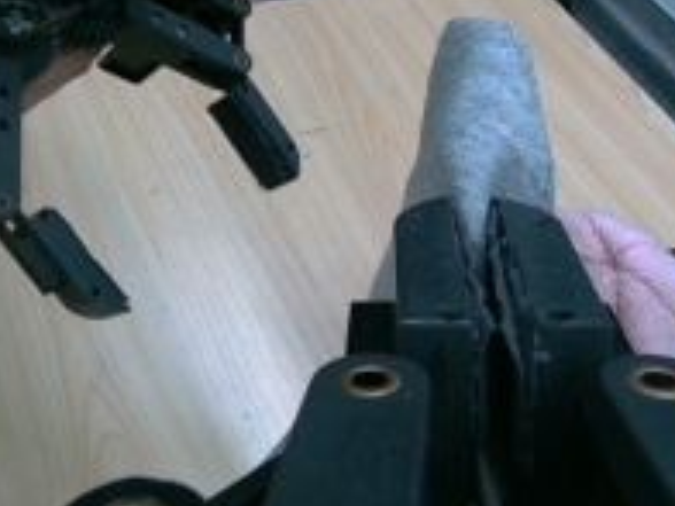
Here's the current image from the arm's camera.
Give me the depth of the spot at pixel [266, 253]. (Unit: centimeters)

46.1

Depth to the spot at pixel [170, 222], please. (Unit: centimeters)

46.7

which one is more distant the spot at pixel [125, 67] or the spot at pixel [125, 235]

spot at pixel [125, 235]

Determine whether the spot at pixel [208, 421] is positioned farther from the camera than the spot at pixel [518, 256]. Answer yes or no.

yes

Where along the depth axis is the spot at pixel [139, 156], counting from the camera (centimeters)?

49.6

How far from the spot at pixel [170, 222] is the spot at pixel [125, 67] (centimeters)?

19.0

